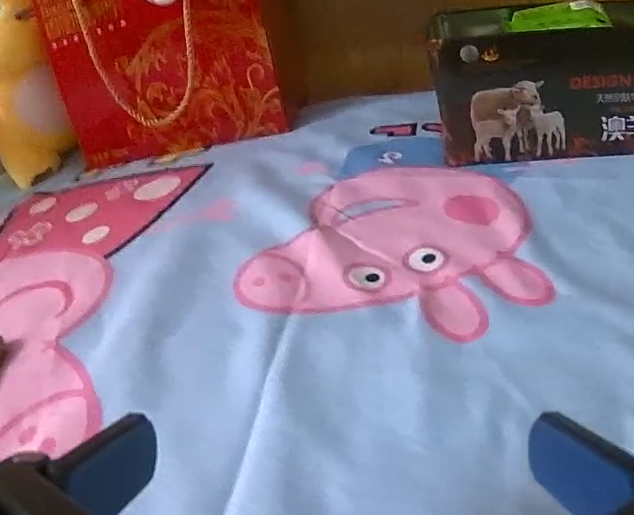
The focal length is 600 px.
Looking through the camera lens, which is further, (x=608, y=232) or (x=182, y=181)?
(x=182, y=181)

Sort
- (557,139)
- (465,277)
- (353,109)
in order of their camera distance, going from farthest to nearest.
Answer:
(353,109) > (557,139) > (465,277)

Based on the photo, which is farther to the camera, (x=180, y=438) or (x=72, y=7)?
(x=72, y=7)

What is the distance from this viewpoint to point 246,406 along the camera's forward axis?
23.4 cm

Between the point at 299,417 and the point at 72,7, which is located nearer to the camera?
the point at 299,417

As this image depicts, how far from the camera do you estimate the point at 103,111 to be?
510mm

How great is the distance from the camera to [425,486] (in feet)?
0.604

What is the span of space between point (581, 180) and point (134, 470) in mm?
292

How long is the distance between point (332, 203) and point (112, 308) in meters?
0.145

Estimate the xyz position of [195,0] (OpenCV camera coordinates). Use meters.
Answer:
(-0.101, -0.210, 0.448)

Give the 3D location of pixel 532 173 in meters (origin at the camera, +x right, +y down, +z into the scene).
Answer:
(0.130, -0.051, 0.340)

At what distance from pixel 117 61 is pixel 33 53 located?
0.095 m

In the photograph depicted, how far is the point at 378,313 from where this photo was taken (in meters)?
0.264

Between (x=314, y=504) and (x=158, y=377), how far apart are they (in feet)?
0.344

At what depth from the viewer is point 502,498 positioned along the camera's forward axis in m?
0.173

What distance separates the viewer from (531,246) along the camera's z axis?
0.277 metres

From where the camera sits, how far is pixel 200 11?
45.3cm

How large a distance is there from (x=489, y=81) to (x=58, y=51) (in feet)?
1.236

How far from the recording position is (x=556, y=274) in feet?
0.838

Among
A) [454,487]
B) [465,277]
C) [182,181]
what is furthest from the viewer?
[182,181]

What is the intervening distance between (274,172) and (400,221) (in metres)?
0.129

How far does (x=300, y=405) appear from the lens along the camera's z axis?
0.745 ft

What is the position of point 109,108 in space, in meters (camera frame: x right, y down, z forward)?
(-0.190, -0.136, 0.508)
